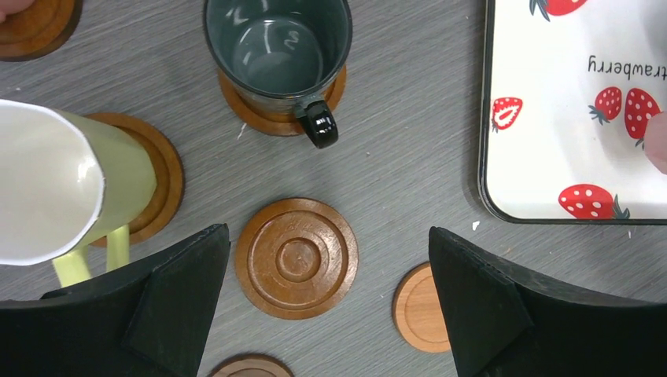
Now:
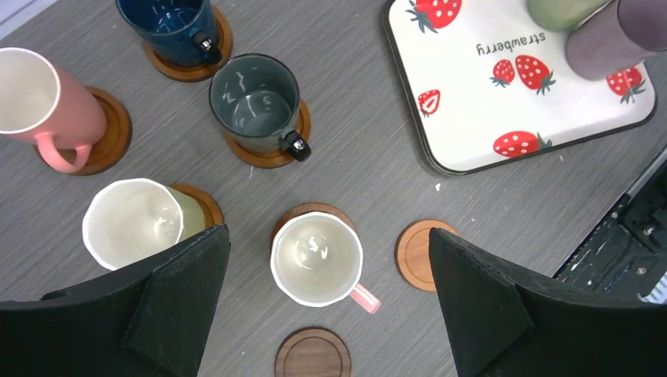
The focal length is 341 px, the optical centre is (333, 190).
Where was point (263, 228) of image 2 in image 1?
[236, 212]
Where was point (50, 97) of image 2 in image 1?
out of view
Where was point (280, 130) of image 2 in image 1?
[302, 96]
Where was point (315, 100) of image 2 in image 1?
[359, 58]
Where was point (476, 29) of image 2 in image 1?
[597, 34]
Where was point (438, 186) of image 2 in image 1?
[476, 224]
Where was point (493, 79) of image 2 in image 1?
[592, 109]
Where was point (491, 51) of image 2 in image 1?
[604, 70]
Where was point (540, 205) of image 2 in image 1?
[583, 283]
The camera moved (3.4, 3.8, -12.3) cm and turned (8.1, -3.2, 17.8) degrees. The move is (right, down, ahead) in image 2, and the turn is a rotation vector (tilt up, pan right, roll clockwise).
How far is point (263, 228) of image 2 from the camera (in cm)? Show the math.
In image 1: (236, 212)
Lens distortion: small
With the camera's turn undone = (236, 212) rotated by (-8.1, 3.2, -17.8) degrees = (273, 286)
Parallax in y = 286 − 228 = 58 px
Pixels from centre = 286 − 190 = 96 px
Depth = (focal length × move down − pixels from centre × move ahead) ÷ parallax = (341 × 3.8 − 96 × (-12.3)) ÷ 58 = (1295.8 − (-1180.8)) ÷ 58 = 2476.6 ÷ 58 = 42.7 cm
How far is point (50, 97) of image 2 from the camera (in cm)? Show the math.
In image 1: out of view, so can't triangulate
Estimated depth ≈ 35.4 cm
